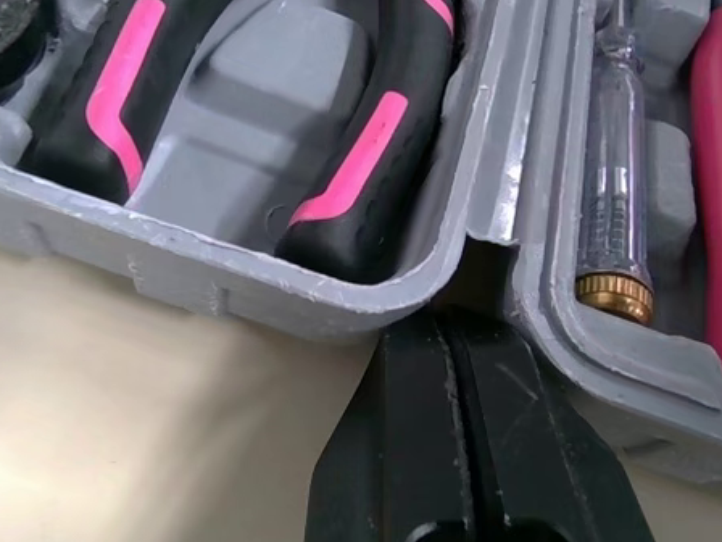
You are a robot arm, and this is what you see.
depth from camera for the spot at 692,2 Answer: roughly 0.132 m
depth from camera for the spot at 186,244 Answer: roughly 0.075 m
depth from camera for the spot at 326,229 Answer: roughly 0.084 m
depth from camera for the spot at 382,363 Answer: roughly 0.077 m
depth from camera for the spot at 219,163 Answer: roughly 0.099 m
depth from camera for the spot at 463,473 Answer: roughly 0.059 m
